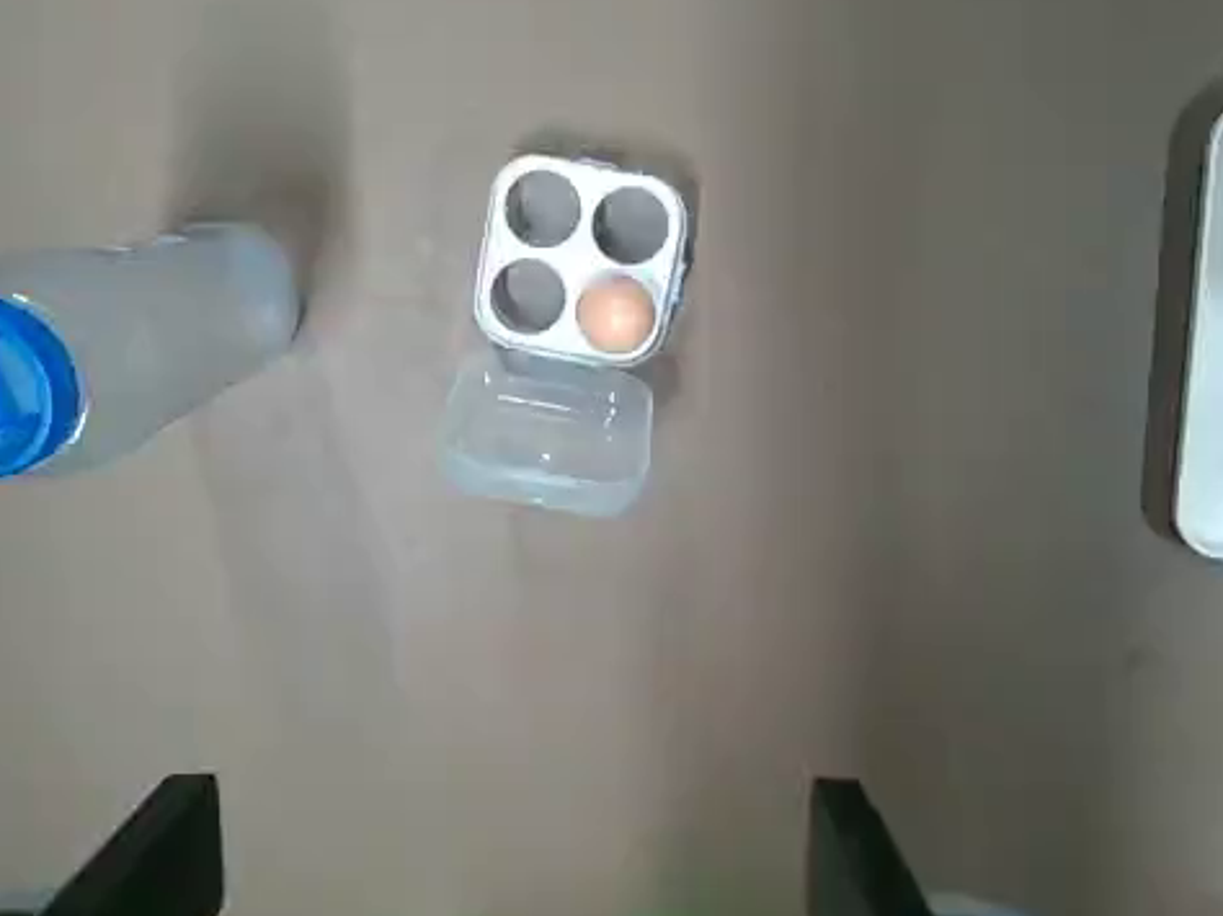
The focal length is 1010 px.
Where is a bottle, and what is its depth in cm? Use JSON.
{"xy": [50, 357], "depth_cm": 34.9}
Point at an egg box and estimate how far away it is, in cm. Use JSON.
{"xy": [574, 223], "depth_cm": 54.5}
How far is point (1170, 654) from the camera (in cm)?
62.2
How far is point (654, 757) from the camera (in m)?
0.654
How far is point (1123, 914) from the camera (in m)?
0.678
